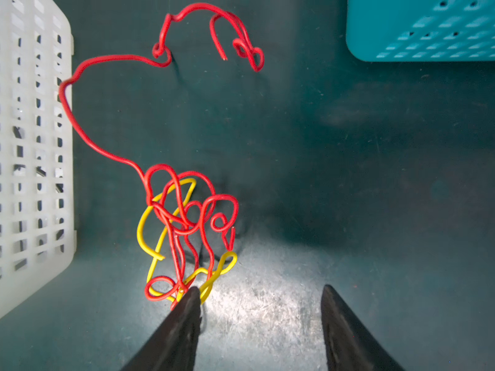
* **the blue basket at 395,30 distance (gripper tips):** 5 in
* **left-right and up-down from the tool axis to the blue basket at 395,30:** 3 in right, 4 in up
